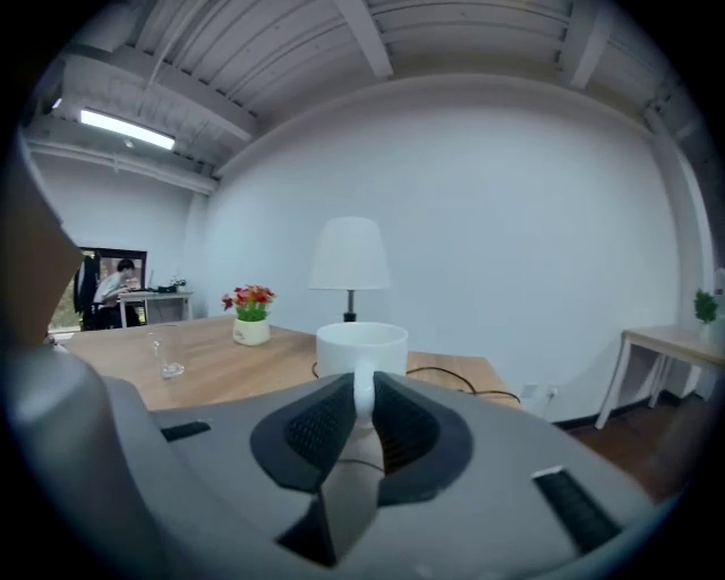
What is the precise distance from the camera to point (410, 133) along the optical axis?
63.0cm

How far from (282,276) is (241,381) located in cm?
68.4

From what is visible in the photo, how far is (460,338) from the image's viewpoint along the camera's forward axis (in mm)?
535

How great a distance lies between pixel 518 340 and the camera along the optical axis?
45.6 cm

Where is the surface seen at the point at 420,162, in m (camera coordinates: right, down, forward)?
(0.238, -0.535, 0.611)

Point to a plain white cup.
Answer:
(360, 344)

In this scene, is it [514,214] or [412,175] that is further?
[412,175]

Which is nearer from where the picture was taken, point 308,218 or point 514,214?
point 514,214

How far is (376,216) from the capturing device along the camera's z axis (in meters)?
0.679

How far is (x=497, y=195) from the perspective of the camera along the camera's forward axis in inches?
19.42

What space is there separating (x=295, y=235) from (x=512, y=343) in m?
1.085

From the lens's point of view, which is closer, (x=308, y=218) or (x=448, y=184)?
(x=448, y=184)

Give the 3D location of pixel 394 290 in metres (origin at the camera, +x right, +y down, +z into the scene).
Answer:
(0.113, 0.009, 0.635)

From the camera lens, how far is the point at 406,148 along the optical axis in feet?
2.092

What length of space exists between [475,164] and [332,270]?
70.4cm

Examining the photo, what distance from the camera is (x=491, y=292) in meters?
0.503

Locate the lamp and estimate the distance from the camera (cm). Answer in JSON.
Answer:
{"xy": [350, 258], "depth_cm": 34.7}

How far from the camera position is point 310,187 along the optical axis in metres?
0.846

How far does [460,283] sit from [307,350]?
549 mm
